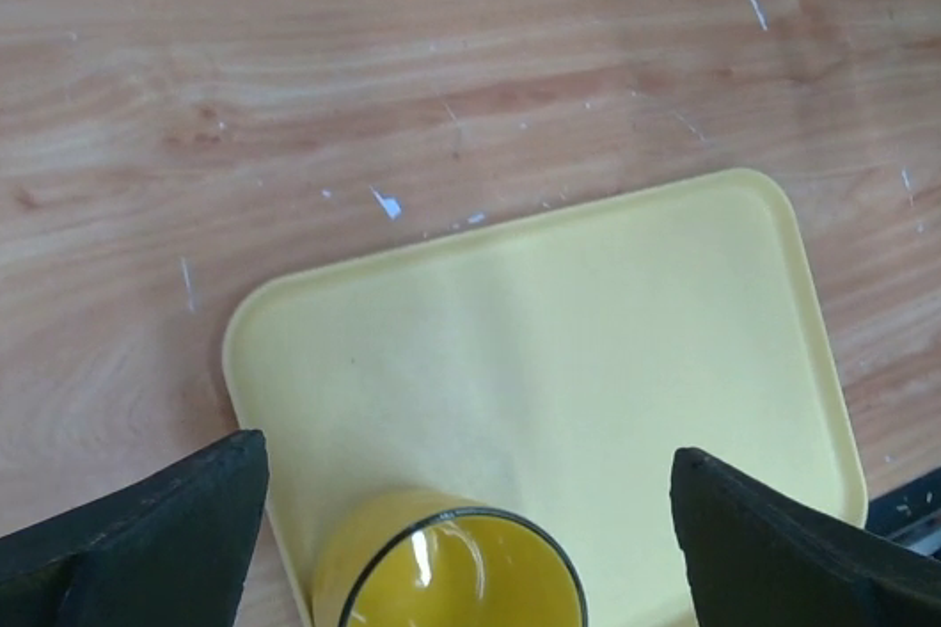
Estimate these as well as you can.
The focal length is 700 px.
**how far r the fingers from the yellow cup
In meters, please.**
0.175m

